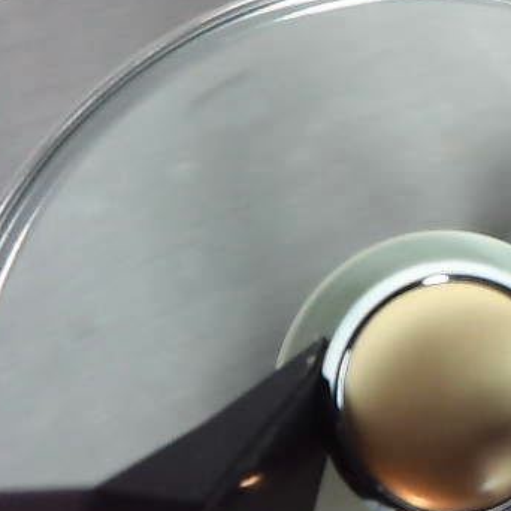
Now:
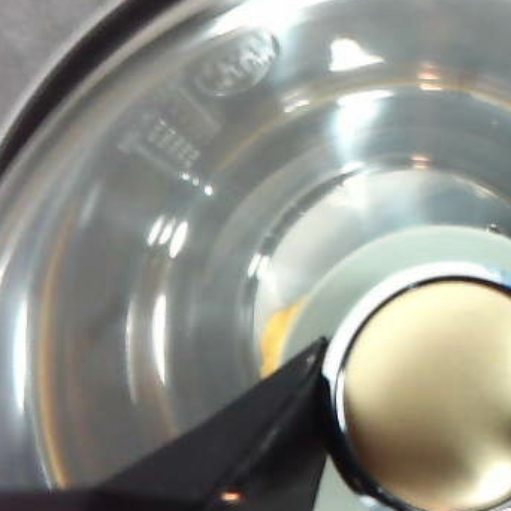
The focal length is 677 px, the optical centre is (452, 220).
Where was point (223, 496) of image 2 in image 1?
on the gripper
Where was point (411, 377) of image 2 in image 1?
moved
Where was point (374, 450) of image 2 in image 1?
moved
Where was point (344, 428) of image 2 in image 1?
moved
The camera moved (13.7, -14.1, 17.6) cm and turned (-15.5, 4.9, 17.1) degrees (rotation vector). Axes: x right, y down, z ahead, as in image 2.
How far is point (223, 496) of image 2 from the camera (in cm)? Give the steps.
Same point in image 1: it moves with the camera, so can't triangulate
Depth ≈ 7.8 cm
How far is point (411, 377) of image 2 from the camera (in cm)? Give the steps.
Same point in image 1: it moved, so can't triangulate
Depth ≈ 10.7 cm
